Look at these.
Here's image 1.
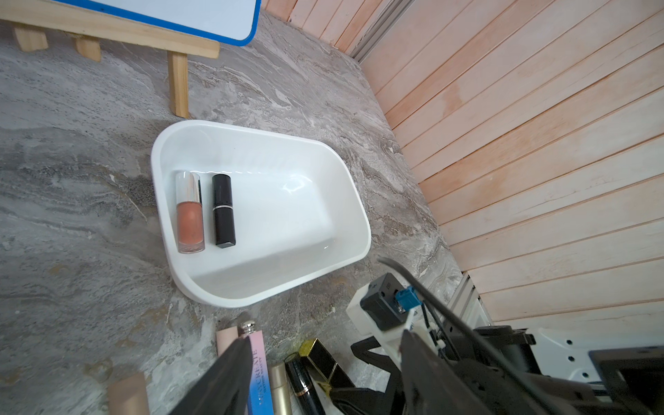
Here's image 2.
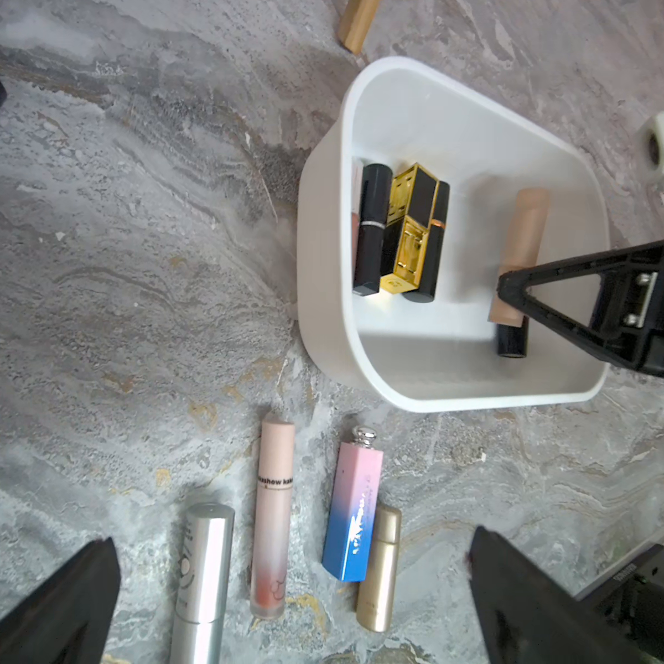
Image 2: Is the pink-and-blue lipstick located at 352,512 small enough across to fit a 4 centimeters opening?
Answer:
yes
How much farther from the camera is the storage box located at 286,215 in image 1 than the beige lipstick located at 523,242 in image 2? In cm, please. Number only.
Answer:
6.6
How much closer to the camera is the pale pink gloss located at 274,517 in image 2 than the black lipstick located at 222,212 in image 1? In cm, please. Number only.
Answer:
4.9
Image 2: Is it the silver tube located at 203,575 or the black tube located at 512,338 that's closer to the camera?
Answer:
silver tube
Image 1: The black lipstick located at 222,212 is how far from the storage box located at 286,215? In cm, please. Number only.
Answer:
9.4
